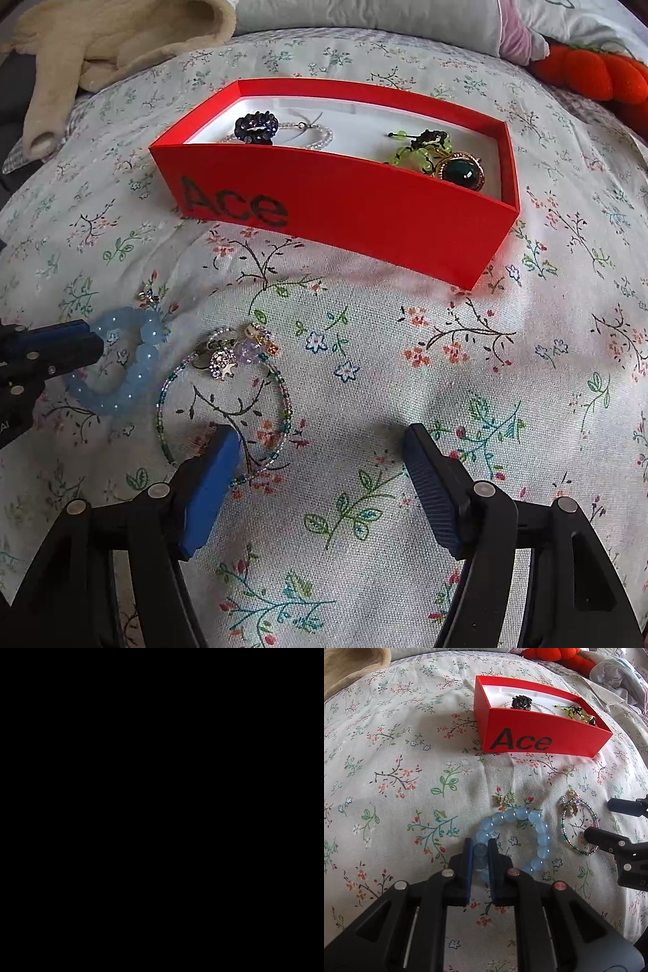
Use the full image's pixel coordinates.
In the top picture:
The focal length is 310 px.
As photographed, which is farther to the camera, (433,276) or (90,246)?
(90,246)

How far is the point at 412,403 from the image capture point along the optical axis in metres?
0.12

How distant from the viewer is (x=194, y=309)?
0.14 m

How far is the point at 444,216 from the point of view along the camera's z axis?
11.0cm

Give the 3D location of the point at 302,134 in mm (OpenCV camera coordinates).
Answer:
(-12, -109, 152)

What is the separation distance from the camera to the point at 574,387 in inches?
4.30

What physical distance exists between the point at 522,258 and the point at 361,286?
0.321 ft

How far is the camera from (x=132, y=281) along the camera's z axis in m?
0.16

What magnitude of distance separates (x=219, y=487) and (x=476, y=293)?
0.456 feet

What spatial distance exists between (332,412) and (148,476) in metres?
0.08

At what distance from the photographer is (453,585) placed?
77 millimetres

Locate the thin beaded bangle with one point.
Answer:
(239, 379)

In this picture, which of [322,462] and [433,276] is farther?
[433,276]

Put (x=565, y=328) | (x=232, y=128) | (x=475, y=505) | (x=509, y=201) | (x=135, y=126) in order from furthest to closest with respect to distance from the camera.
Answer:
(x=135, y=126)
(x=232, y=128)
(x=565, y=328)
(x=509, y=201)
(x=475, y=505)

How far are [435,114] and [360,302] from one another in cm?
12.6

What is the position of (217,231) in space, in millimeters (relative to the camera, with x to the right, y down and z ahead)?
(-61, -54, 165)

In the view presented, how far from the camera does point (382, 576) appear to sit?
3.21 inches

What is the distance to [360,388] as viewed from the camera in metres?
0.12

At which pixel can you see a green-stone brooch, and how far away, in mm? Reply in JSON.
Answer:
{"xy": [461, 172], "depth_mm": 112}
